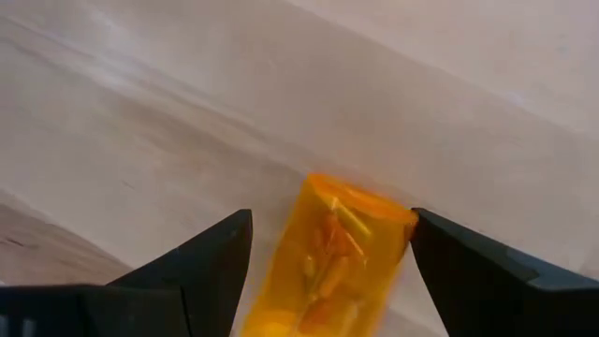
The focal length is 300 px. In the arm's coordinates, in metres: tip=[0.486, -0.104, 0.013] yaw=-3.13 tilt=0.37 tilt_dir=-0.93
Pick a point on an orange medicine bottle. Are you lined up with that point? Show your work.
Orange medicine bottle: at (327, 257)
Spot straight below the gripper: (334, 219)
Gap right in the image ≈ -0.001 m
Gap up in the image ≈ -0.012 m
Image right, in the arm's axes = (cos(yaw), sin(yaw)) = (cos(-3.13), sin(-3.13)) = (-1.000, -0.012)
Image up, in the arm's axes = (-sin(yaw), cos(yaw)) = (0.012, -1.000)
Move = gap right * image right + gap up * image up = -0.001 * (-1.000, -0.012) + (-0.012) * (0.012, -1.000) = (0.001, 0.012) m
New position = tip + move = (0.486, -0.104) + (0.001, 0.012) = (0.487, -0.092) m
Length of the move = sqrt(0.001^2 + 0.012^2) = 0.012 m
Lined up (within 0.02 m)? 0.012 < 0.02, so yes
